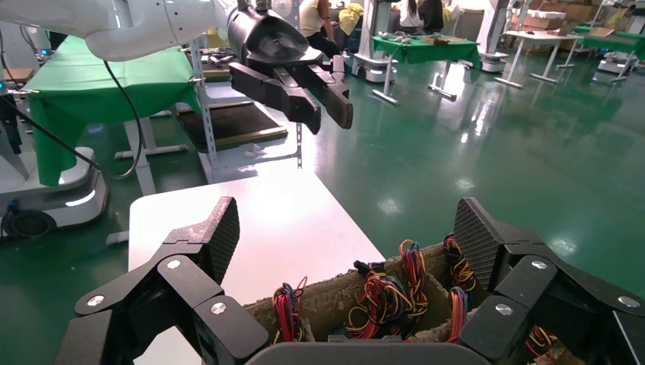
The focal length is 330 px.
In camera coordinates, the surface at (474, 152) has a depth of 276.7 cm.
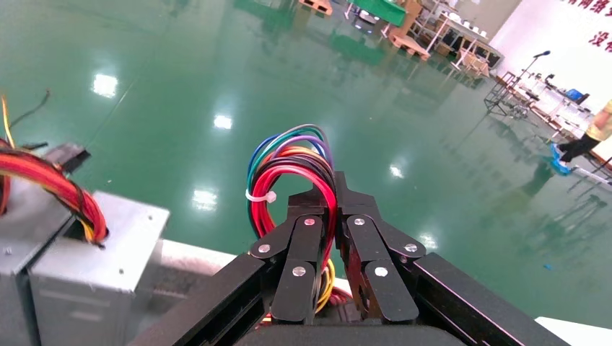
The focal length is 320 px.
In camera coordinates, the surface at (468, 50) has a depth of 372.1 cm.
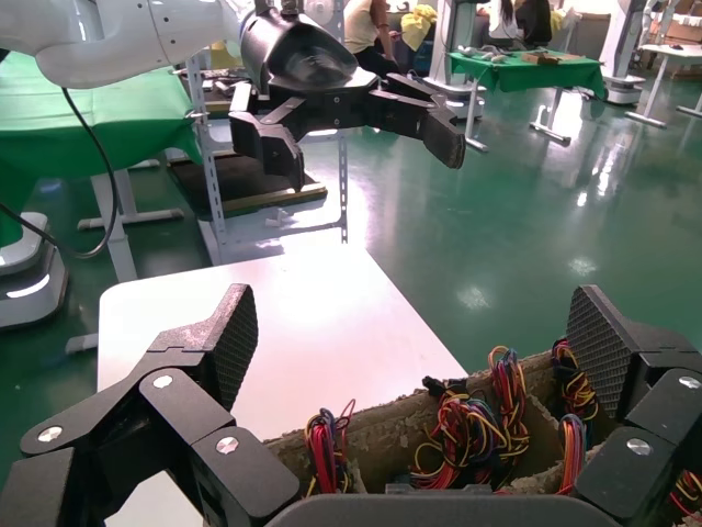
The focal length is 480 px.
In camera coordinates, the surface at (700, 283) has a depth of 215.4 cm.
